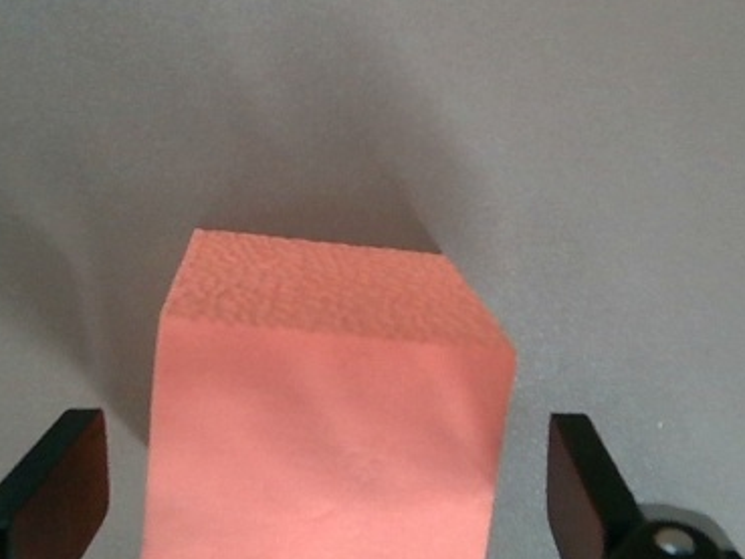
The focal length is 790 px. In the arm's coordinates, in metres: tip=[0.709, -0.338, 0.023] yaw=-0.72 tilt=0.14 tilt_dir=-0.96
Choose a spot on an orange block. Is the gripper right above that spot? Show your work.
Orange block: pixel (328, 459)
Going straight down, the gripper lands at: (326, 459)
Error right in the picture ≈ -0.001 m
Error up in the picture ≈ 0.018 m
Picture right, in the arm's axes = (cos(yaw), sin(yaw)) = (cos(-0.72), sin(-0.72)) = (0.752, -0.659)
Picture up, in the arm's axes = (-sin(yaw), cos(yaw)) = (0.659, 0.752)
Move = error right · picture right + error up · picture up = -0.001 · (0.752, -0.659) + 0.018 · (0.659, 0.752) = (0.011, 0.014) m
New position = tip + move = (0.709, -0.338) + (0.011, 0.014) = (0.720, -0.324) m
Distance to move = √(0.011² + 0.014²) = 0.018 m
Lined up (within 0.02 m)? 0.018 < 0.02, so yes
